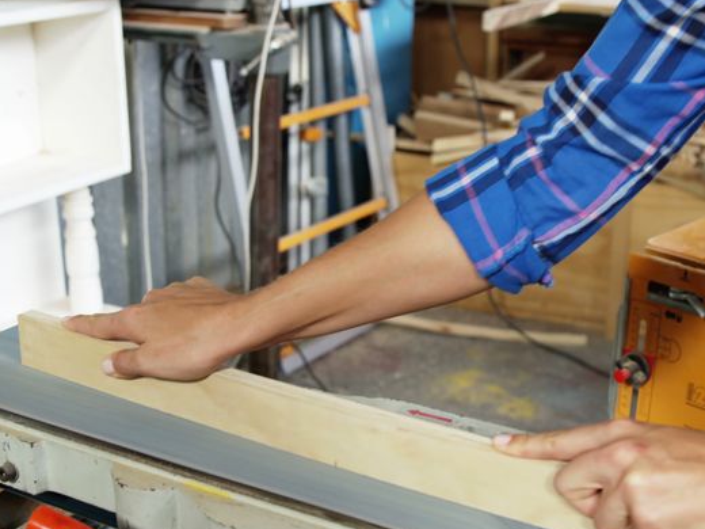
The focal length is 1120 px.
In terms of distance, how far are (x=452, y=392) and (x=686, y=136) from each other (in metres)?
2.08

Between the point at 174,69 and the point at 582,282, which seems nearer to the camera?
the point at 174,69

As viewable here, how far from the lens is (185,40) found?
94.6 inches

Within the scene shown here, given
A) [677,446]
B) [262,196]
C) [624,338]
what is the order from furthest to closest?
[262,196]
[624,338]
[677,446]

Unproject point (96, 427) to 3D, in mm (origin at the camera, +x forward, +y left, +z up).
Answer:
(1087, 245, -157)

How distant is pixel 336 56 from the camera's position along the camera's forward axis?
3318 mm

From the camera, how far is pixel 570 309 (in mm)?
3502

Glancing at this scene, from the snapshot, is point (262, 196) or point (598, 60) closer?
point (598, 60)

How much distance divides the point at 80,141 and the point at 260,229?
0.48 meters

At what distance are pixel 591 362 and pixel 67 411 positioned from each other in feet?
7.69

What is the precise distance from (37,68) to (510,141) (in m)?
1.63

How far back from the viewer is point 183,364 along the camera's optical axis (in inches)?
42.6

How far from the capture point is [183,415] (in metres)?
1.12

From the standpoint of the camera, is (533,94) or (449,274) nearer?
(449,274)

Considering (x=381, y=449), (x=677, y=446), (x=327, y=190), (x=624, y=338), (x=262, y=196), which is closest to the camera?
(x=677, y=446)

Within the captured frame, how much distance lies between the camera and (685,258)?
1.56 m

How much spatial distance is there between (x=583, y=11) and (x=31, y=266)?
195 centimetres

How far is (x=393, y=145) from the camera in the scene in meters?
3.55

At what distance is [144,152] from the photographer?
111 inches

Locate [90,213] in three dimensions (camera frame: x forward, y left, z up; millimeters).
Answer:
(2415, 557, 108)

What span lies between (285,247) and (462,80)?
44.2 inches

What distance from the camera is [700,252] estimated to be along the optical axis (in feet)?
5.13

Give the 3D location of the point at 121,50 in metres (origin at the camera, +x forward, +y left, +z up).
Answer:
(2.34, 0.48, 0.44)
